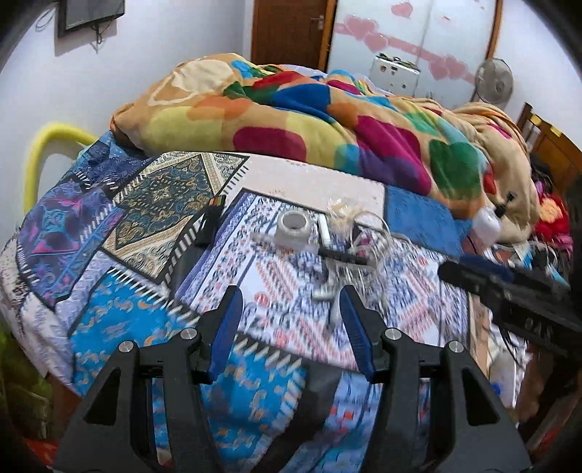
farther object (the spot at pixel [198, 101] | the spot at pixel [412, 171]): the spot at pixel [198, 101]
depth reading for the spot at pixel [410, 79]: 116.6cm
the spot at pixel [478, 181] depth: 34.6cm
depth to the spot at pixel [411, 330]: 18.8cm
